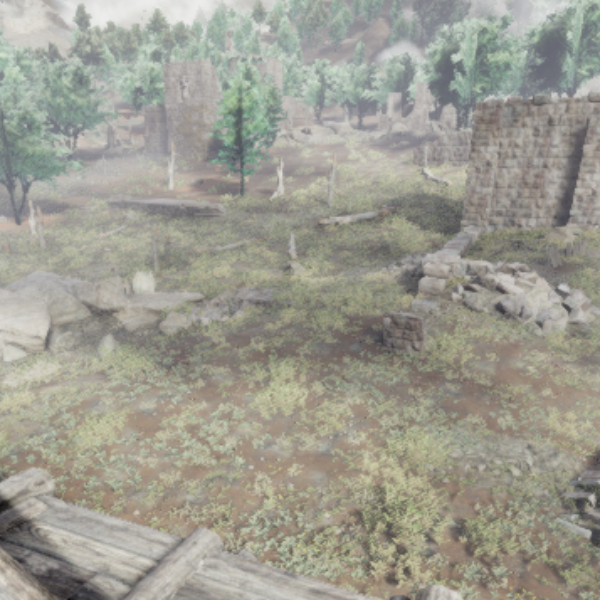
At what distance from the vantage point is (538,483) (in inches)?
479

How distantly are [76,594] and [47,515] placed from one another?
5.12 feet

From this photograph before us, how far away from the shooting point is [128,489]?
11.6 meters

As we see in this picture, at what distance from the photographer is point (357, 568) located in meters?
9.76

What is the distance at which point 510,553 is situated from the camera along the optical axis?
10.3 metres

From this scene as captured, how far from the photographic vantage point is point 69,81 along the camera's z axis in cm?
7463

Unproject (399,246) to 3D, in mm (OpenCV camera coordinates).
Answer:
(5220, -2696, 30230)

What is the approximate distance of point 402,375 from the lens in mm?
16050

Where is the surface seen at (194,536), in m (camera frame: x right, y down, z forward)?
(-1.01, 2.25, 4.77)

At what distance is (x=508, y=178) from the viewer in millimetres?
29582

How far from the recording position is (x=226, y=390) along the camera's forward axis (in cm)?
1524

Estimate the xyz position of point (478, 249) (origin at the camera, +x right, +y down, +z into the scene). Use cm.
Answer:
(832, -219, 2684)

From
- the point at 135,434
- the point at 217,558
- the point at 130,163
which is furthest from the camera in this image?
the point at 130,163

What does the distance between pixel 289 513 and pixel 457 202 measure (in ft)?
103

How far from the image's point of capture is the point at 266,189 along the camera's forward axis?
52559 mm

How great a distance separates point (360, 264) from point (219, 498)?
18.1m

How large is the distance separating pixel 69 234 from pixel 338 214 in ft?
65.8

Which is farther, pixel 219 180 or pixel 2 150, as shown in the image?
pixel 219 180

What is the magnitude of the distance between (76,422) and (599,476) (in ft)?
41.6

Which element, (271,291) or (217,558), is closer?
(217,558)

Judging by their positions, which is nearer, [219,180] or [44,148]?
[44,148]

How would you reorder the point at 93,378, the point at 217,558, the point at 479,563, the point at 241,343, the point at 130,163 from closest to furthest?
the point at 217,558
the point at 479,563
the point at 93,378
the point at 241,343
the point at 130,163

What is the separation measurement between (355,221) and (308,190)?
47.9 feet
